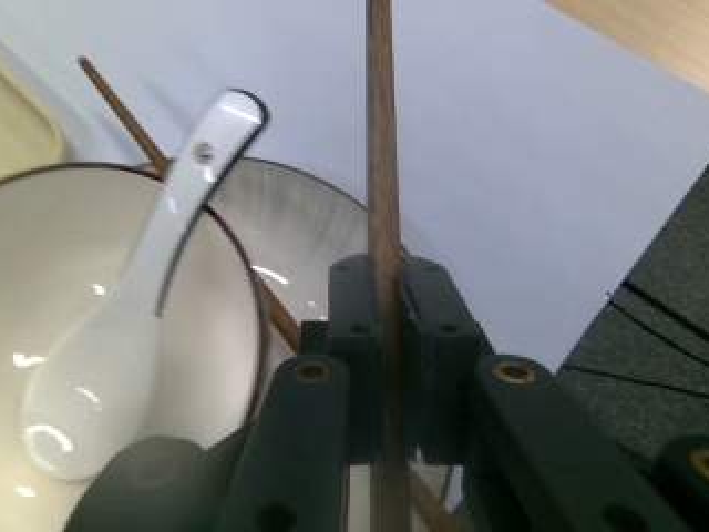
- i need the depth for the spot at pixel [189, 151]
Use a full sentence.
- The range from the camera to the spot at pixel [189, 151] is 12.8 cm.
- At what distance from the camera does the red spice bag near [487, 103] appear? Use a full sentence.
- This photo doesn't show any red spice bag.
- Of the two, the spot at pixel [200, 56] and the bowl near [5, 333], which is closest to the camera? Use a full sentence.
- Of the spot at pixel [200, 56] and the bowl near [5, 333], the lower depth value goes to the bowl near [5, 333].
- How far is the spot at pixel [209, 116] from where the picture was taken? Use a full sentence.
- In this image, the depth of the spot at pixel [209, 116] is roughly 12.8 cm.
